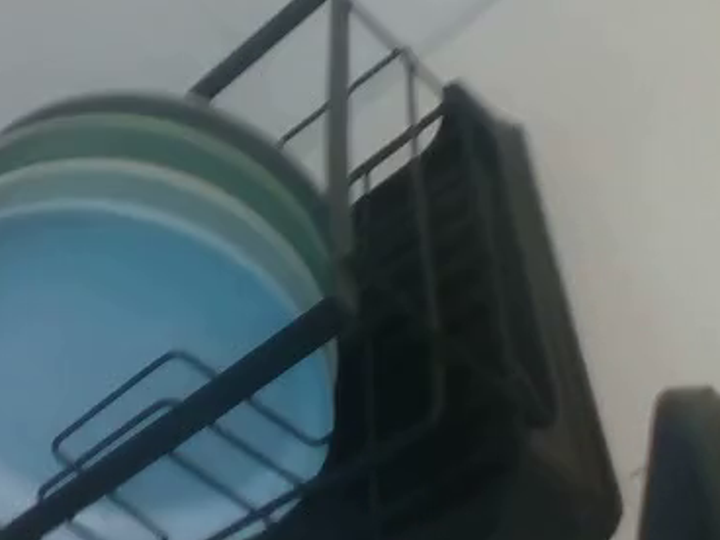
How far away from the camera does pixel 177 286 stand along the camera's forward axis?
457 mm

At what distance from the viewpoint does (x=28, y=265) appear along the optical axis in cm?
46.1

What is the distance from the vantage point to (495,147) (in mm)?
566

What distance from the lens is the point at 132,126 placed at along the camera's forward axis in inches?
19.01

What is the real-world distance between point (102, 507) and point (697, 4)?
361 mm

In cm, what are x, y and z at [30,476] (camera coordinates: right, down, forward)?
(-14.3, 9.0, 50.8)

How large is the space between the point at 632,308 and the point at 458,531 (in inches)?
4.70

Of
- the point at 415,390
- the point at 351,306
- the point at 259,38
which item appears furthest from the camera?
the point at 259,38

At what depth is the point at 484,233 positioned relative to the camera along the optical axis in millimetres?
496

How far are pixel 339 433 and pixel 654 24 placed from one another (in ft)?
0.878

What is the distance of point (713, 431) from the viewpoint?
104 mm

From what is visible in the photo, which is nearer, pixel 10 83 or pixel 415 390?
pixel 415 390

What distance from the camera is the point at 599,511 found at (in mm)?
385

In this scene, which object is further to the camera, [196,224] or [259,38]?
[259,38]

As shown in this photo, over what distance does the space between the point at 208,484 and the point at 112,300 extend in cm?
8.6

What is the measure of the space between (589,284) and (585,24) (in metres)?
0.216

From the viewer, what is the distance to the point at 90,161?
0.463m

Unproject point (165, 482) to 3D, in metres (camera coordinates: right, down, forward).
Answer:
(-0.081, 0.089, 0.491)

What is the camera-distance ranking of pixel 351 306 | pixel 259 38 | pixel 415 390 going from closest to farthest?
pixel 351 306
pixel 415 390
pixel 259 38

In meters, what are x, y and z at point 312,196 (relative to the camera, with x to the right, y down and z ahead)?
(-0.020, -0.031, 0.502)

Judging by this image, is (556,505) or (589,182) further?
(589,182)

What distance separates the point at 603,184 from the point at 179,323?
0.648 ft

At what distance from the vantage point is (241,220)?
45.7cm
